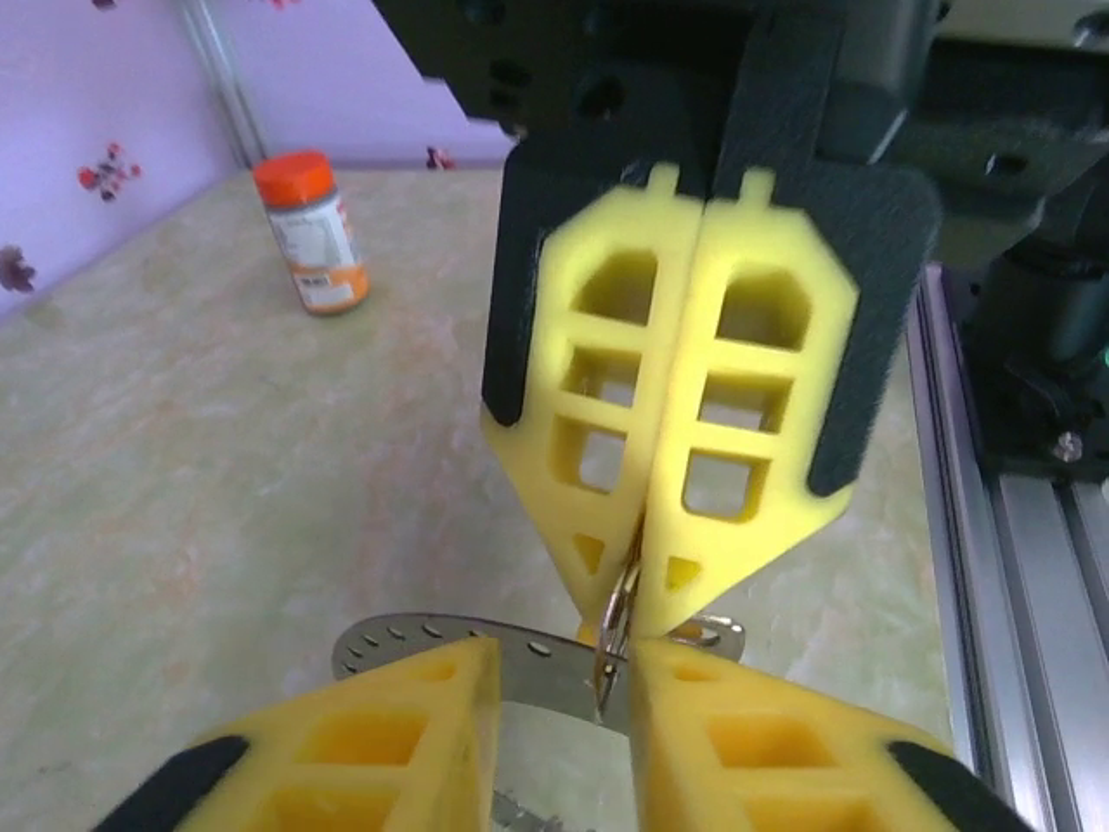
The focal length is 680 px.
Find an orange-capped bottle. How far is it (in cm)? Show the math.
Position in the image: (298, 191)
Opposite edges: (286, 155), (340, 311)
Size in the image = sqrt((340 - 286)**2 + (311 - 155)**2) = 165 px
Actual size ~ 11.3 cm
Depth = focal length * actual size / size in the image = 680 * 11.3 / 165 = 46.6 cm
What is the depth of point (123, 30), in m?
0.673
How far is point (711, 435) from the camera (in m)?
0.089
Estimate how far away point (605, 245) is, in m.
0.088
